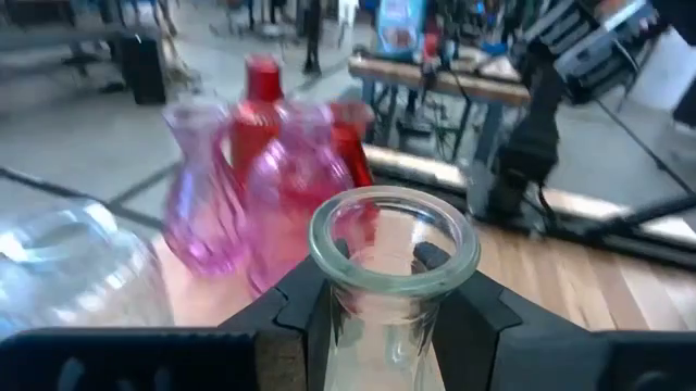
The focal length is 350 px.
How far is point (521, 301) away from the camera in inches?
2.75

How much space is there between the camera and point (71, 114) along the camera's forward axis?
111.63 inches

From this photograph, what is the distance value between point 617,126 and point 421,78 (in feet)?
11.998

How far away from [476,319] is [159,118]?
340.4 cm

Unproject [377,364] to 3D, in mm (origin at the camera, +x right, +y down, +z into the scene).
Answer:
(7, 40, 85)

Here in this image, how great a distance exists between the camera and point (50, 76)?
3.464 m

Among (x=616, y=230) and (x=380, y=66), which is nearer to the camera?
(x=616, y=230)

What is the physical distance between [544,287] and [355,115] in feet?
1.294

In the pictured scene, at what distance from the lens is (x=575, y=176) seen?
2739 mm

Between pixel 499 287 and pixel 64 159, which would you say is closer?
pixel 499 287

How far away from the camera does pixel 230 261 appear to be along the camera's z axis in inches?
9.58

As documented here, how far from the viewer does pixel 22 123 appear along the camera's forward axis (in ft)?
8.548

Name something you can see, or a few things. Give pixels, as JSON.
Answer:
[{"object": "clear vase", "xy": [393, 270]}]

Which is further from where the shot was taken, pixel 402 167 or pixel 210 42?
pixel 210 42

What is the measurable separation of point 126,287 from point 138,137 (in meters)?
2.958

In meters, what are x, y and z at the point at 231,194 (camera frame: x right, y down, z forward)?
(-0.076, -0.002, 0.225)

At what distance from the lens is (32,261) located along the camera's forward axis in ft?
0.403

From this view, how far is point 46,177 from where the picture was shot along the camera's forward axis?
2.064m
